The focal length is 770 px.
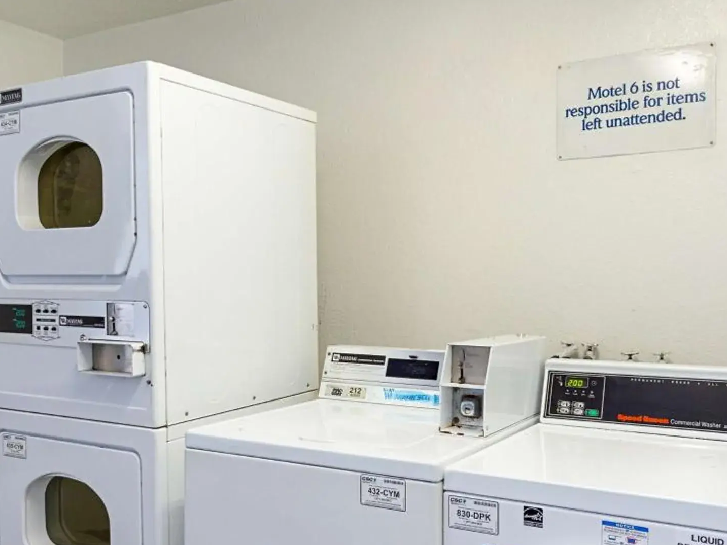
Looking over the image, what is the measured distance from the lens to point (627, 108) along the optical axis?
7.94ft

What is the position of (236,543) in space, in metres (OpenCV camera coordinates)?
(-0.30, 0.65, 1.80)

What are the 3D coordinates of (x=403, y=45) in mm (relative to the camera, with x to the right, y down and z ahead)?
(143, -809, 2854)

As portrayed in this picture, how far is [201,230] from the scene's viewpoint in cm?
216

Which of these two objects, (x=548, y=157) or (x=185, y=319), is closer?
(x=185, y=319)

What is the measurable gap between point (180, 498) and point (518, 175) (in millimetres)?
1488

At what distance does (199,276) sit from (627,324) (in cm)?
131

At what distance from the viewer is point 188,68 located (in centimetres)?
336

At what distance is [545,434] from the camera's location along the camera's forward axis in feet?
6.47

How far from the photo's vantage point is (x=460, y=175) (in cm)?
273

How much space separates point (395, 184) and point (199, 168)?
0.90 metres

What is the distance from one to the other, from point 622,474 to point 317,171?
1850 mm

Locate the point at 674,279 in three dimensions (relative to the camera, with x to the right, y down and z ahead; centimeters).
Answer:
(94, 2, 234)

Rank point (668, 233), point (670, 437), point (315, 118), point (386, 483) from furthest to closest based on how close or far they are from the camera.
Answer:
point (315, 118) → point (668, 233) → point (670, 437) → point (386, 483)

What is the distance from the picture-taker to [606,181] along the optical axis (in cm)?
245

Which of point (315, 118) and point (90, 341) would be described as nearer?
point (90, 341)

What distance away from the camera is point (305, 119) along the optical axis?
267 centimetres

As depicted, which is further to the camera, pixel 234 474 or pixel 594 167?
pixel 594 167

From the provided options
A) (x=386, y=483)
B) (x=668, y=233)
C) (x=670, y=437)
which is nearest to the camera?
(x=386, y=483)

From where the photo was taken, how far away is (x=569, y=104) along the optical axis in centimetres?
251

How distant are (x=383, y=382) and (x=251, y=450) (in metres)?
0.62

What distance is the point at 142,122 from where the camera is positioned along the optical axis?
6.65ft

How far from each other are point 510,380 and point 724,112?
1033mm
